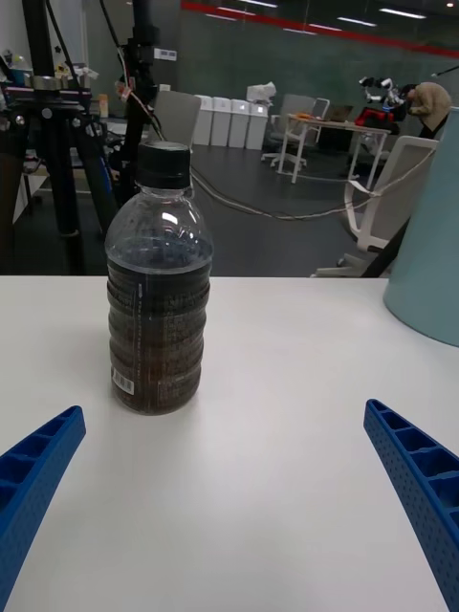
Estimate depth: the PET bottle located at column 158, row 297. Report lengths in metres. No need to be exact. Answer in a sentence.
From the look of it, the PET bottle located at column 158, row 297 is 0.23 m from the camera.

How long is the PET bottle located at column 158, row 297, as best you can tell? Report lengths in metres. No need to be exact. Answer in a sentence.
Taking its longest dimension, the PET bottle located at column 158, row 297 measures about 0.18 m.

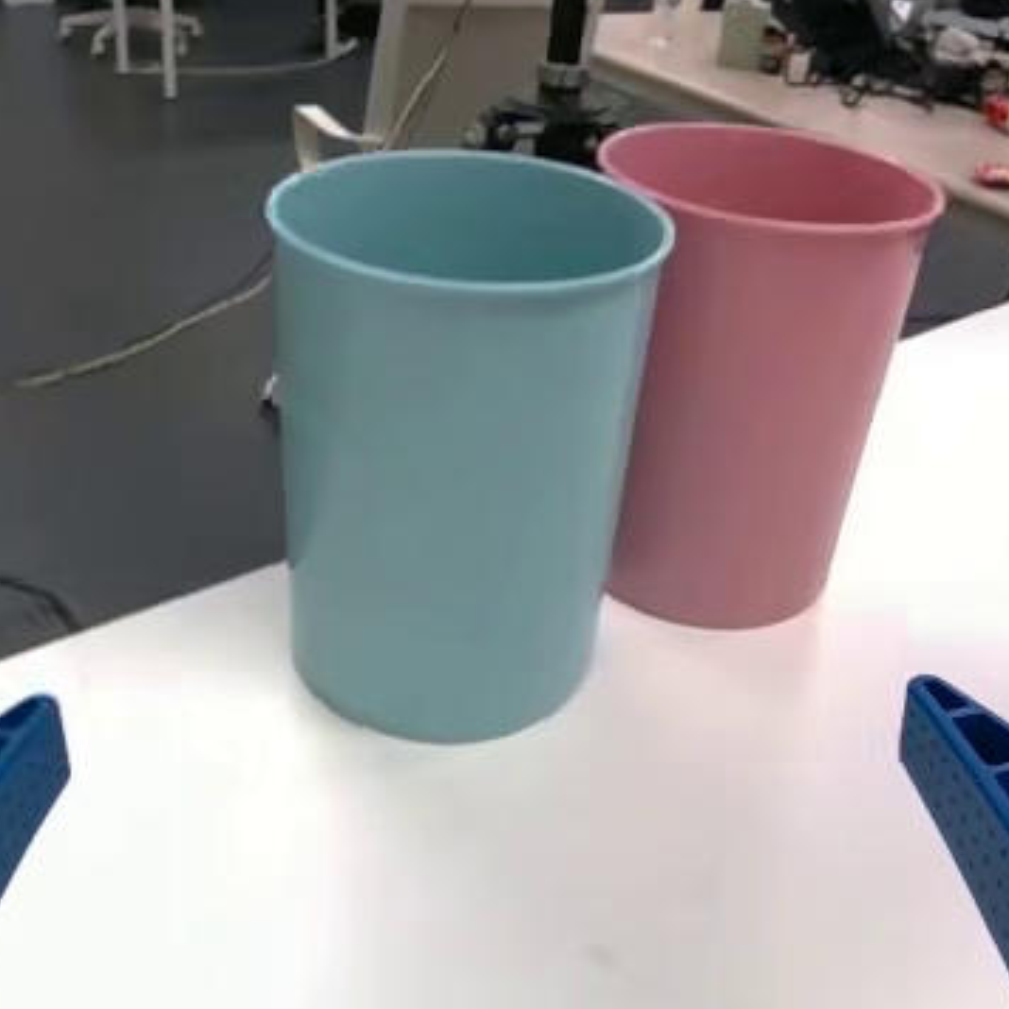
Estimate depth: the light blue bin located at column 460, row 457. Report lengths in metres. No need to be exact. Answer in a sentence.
From the look of it, the light blue bin located at column 460, row 457 is 0.42 m from the camera.

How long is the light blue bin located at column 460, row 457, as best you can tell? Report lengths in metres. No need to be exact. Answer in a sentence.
Taking its longest dimension, the light blue bin located at column 460, row 457 measures about 0.27 m.

